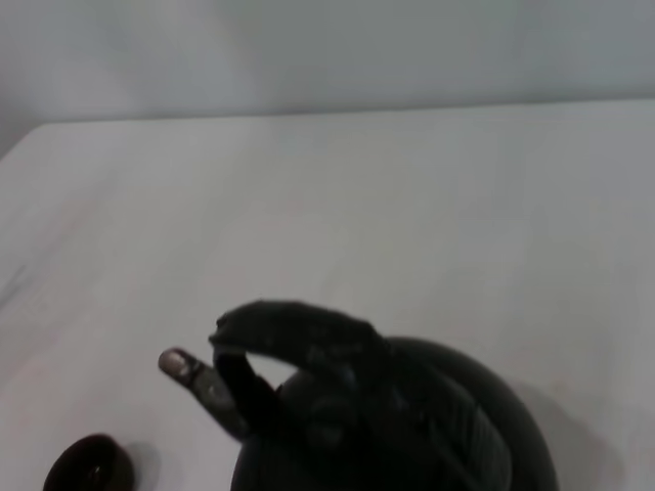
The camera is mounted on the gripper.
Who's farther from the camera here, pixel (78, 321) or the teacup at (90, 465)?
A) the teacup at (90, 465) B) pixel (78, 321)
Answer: B
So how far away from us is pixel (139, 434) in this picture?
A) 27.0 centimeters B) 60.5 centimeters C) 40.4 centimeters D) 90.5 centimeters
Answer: C
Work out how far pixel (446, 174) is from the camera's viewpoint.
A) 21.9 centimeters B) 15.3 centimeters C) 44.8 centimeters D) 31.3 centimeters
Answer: C
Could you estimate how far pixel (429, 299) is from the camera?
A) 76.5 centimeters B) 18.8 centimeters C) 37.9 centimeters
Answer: C
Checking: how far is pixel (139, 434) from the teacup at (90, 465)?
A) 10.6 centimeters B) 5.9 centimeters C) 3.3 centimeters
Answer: C
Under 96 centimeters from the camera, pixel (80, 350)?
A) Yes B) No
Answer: A
